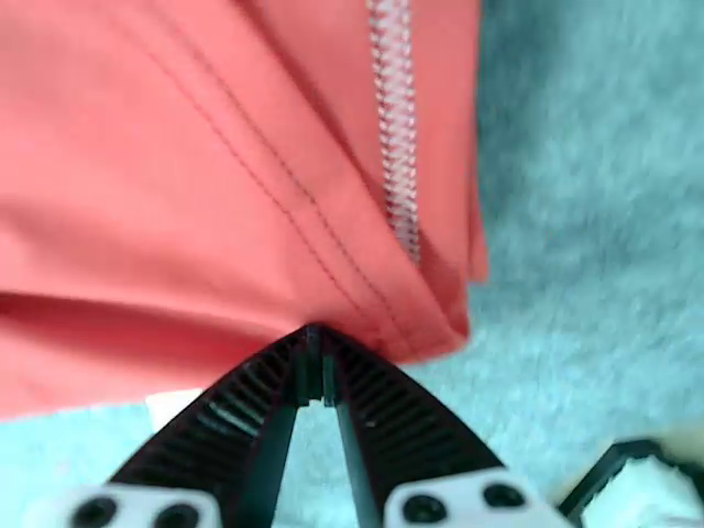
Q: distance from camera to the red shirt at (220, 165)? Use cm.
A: Around 11.7 cm.
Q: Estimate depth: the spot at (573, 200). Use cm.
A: Around 12.9 cm.
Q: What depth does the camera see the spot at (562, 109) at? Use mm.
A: Around 114 mm.
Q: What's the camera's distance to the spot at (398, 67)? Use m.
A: Around 0.105 m.
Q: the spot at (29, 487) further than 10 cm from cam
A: Yep.
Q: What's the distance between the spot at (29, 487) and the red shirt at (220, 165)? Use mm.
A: Around 231 mm.
